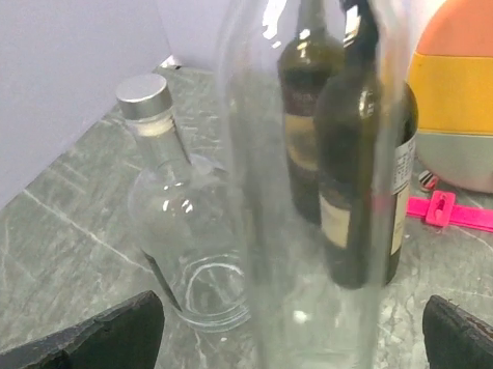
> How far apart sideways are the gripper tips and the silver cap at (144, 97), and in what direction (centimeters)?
Measured sideways from the fingers, the position of the silver cap at (144, 97) is 9.5cm to the left.
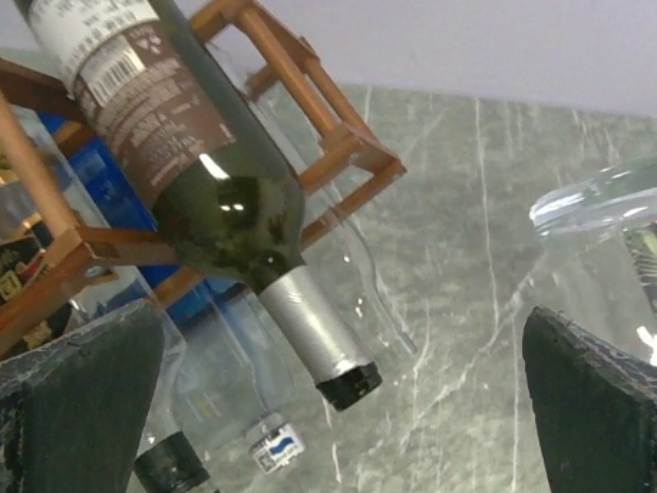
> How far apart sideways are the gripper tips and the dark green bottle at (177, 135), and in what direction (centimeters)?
Measured sideways from the fingers, the position of the dark green bottle at (177, 135) is 8.2cm to the left.
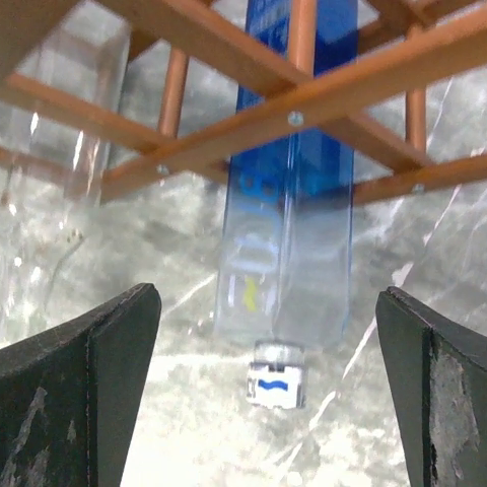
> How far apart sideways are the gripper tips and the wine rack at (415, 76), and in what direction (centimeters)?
Measured sideways from the fingers, the position of the wine rack at (415, 76) is 5.4cm to the right.
